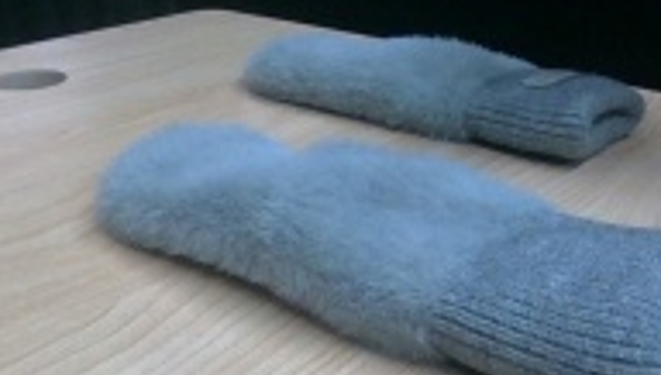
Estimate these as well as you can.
**How far from the camera would you say pixel (80,307) is (meters)? Just the number.**
0.237

**Between pixel (414,129) and pixel (645,129), how far is it (meters)? Just the number.**
0.131

**Compute the depth of pixel (645,129) in camera coordinates. Answer in meters. Just the number.**
0.430

